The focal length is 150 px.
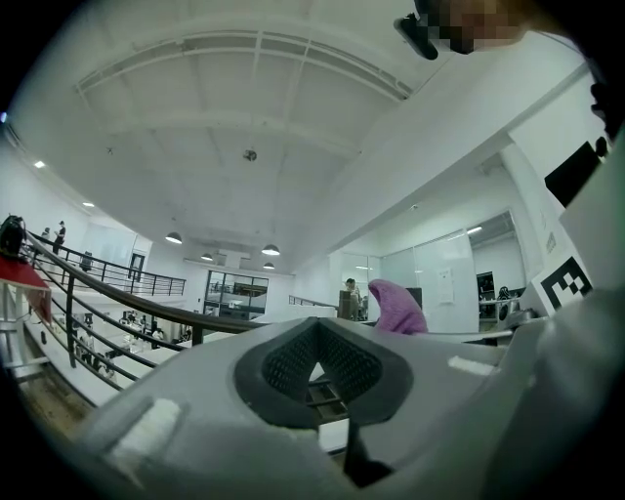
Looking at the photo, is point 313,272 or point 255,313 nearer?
point 313,272

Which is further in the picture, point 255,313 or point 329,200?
point 255,313

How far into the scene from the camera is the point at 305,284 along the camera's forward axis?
5708 millimetres

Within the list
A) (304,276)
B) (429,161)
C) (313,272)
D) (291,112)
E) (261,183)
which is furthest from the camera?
(304,276)

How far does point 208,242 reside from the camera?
684.3 cm

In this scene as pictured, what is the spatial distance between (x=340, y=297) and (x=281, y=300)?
603.0cm

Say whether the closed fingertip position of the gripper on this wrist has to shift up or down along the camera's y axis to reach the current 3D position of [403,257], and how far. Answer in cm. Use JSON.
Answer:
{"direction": "down", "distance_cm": 23.6}

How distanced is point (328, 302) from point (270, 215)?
318.4 centimetres

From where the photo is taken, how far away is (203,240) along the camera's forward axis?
21.724 feet

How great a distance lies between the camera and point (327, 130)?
2.028 meters

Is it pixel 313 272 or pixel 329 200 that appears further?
pixel 313 272

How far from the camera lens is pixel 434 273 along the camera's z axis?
2541 mm

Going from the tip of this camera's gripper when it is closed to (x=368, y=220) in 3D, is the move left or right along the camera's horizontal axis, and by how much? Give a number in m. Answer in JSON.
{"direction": "right", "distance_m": 0.712}

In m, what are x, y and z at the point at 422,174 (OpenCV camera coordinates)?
(0.998, -0.664, 1.105)

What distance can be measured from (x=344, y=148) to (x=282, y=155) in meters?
1.237

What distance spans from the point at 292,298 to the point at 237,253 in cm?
338.9

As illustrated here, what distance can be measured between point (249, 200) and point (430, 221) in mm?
4659

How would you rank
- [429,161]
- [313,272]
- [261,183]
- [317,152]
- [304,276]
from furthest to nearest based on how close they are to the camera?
[304,276] > [313,272] > [261,183] > [317,152] > [429,161]

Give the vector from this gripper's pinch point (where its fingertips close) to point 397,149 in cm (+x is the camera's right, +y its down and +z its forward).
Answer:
(97.9, -119.0, 131.3)

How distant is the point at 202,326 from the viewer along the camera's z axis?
2.025 ft

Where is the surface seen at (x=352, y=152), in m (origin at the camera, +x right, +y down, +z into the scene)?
(0.640, -1.582, 2.219)

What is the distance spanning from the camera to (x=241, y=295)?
24.027 ft

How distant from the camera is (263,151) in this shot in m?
2.548

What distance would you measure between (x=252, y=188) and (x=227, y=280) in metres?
5.947

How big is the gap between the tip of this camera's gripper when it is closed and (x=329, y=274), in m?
3.630

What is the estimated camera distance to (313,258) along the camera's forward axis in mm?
4219

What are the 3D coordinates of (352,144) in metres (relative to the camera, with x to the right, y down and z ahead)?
(0.648, -1.752, 2.197)
